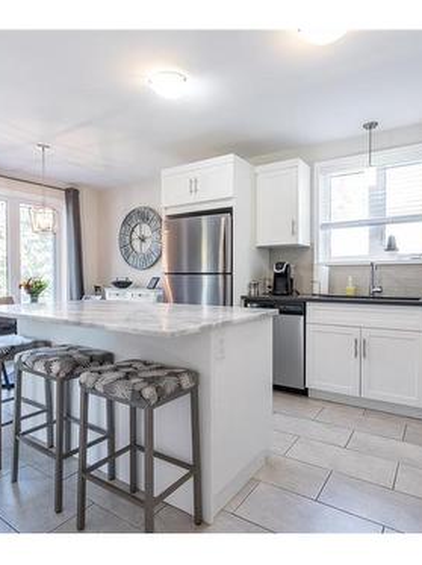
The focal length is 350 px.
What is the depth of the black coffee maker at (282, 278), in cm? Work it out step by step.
Edges: (282, 261), (282, 295)
Actual span: about 34.9 cm
Apparent span = 295 - 261 = 34 px
Depth = focal length * actual span / apparent span = 350 * 34.9 / 34 = 359.3 cm
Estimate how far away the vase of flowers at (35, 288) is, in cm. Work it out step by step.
Edges: (19, 286), (47, 286)
Actual span: about 29.2 cm
Apparent span = 47 - 19 = 28 px
Depth = focal length * actual span / apparent span = 350 * 29.2 / 28 = 365.0 cm
